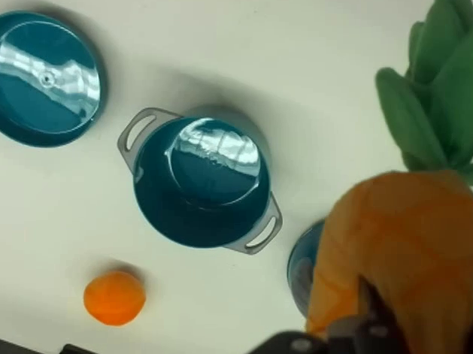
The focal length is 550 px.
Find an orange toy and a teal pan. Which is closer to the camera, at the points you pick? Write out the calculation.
Orange toy: pixel (114, 298), depth ~ 54.4 cm
Teal pan: pixel (36, 78), depth ~ 48.6 cm
Comparison: 48.6 < 54.4
Closer to the camera: teal pan
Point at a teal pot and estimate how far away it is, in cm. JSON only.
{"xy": [199, 184], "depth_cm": 52.9}
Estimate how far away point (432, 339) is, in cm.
13.4
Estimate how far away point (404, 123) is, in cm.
18.5
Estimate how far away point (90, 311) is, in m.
0.55
